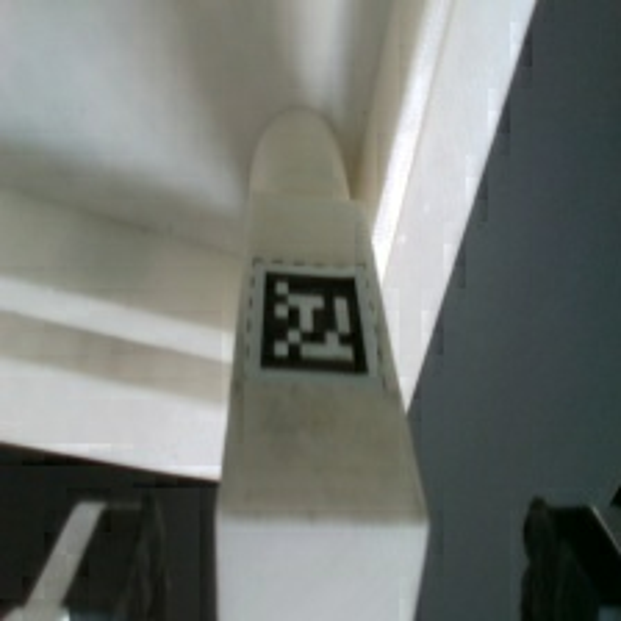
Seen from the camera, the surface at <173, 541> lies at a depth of 0.205 meters.
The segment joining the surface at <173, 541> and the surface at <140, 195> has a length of 0.104 meters.
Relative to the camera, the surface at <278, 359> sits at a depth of 0.080 meters.
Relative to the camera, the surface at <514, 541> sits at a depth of 0.240 meters.
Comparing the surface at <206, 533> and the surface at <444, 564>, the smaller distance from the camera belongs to the surface at <206, 533>.
